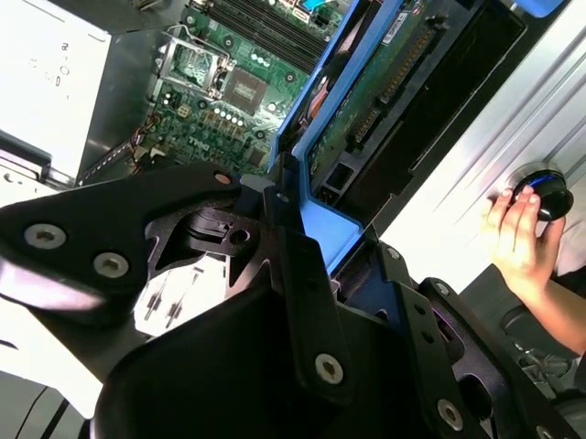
- Is the square chip at [244, 91] narrower than 0.09 m or not?
A. No B. Yes
- B
- What camera-frame translation would place the motherboard at [236, 68] exactly where the square chip at [244, 91] is (left/right, up/down, forward/back)?
A. right: 0.008 m; up: 0.022 m; forward: 0.013 m B. right: 0.008 m; down: 0.022 m; forward: 0.013 m
- B
